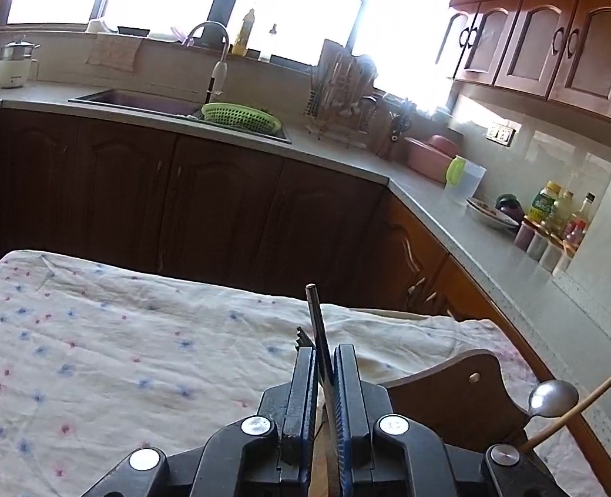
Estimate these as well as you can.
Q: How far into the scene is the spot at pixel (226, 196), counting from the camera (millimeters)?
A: 1163 millimeters
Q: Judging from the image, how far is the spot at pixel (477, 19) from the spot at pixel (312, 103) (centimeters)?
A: 84.4 centimeters
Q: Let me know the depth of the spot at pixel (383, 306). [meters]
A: 1.070 meters
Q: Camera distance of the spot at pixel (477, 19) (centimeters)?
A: 122.4 centimeters
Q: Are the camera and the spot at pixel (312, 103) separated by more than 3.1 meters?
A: No
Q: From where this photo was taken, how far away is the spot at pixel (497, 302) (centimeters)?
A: 61.8 centimeters
